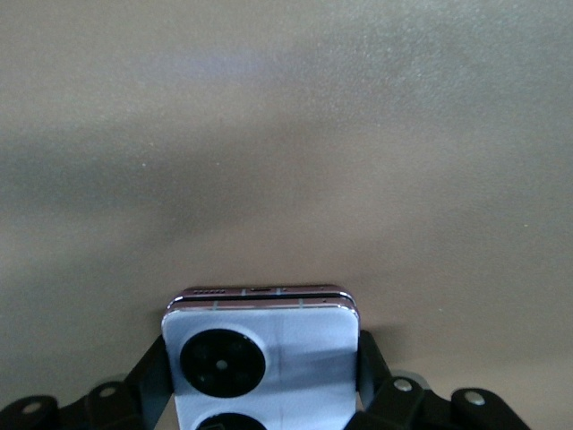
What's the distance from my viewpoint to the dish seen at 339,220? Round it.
I can't see the dish here.
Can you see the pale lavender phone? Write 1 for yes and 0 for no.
1
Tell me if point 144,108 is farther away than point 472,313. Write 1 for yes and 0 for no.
0
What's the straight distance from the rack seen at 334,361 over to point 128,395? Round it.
I can't spot any rack.
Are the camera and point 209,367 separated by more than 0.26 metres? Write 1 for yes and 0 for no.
0
